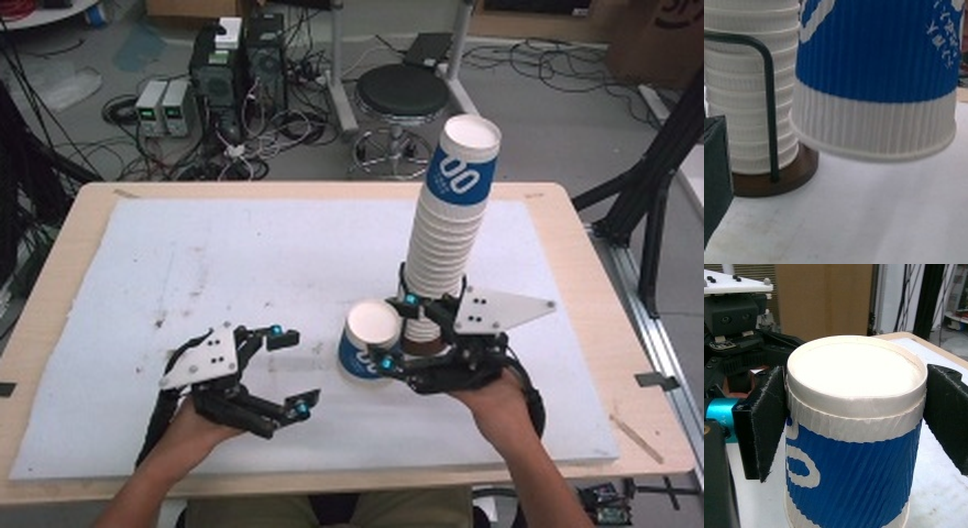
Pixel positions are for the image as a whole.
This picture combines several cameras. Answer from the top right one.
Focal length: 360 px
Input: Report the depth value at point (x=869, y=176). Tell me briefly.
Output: Point (x=869, y=176) lies at roughly 325 millimetres from the camera.
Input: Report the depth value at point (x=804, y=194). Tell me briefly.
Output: Point (x=804, y=194) lies at roughly 297 millimetres from the camera.
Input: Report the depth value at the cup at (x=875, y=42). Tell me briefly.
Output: The cup at (x=875, y=42) lies at roughly 115 millimetres from the camera.
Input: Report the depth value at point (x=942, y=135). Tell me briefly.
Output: Point (x=942, y=135) lies at roughly 132 millimetres from the camera.
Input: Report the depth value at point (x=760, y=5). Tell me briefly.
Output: Point (x=760, y=5) lies at roughly 240 millimetres from the camera.
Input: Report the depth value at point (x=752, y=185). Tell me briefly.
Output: Point (x=752, y=185) lies at roughly 288 millimetres from the camera.
